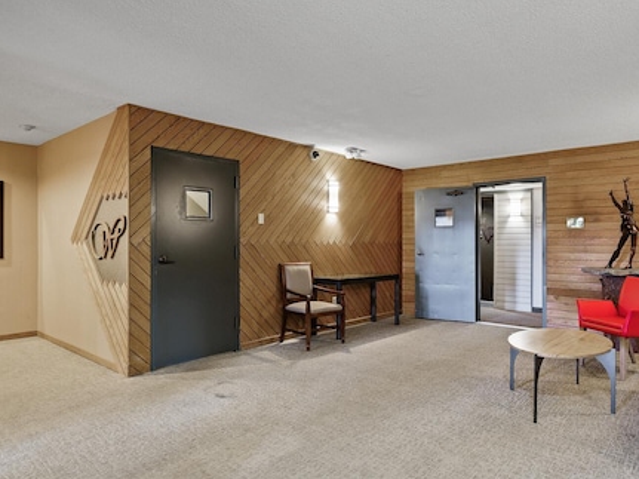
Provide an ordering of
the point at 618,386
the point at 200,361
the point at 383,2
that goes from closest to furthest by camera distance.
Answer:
the point at 383,2 → the point at 618,386 → the point at 200,361

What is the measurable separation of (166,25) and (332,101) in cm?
177

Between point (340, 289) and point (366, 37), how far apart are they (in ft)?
11.3

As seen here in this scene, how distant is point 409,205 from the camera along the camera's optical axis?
7.72 m

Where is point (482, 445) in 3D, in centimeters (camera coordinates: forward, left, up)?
(274, -99, -125)

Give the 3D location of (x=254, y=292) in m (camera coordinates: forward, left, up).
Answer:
(5.31, 0.76, -0.63)

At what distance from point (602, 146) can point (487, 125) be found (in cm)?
207

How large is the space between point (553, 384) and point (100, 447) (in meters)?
3.50

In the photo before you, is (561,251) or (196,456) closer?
(196,456)

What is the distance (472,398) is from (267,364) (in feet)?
6.54

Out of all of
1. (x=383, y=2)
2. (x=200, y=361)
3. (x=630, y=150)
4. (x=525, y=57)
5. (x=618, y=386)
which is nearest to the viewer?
(x=383, y=2)

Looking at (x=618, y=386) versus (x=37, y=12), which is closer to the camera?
(x=37, y=12)

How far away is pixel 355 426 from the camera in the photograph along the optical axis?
3.02m

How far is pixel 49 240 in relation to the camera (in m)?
5.56

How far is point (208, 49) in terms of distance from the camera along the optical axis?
9.83 feet

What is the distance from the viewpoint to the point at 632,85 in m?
3.65

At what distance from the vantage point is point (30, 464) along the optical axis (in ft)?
8.29

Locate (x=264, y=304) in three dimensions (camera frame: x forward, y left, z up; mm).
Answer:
(5417, 657, -783)

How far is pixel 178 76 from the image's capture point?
347 centimetres

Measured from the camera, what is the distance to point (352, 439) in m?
2.82

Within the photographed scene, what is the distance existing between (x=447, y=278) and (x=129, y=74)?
534 cm

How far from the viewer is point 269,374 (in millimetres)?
4186
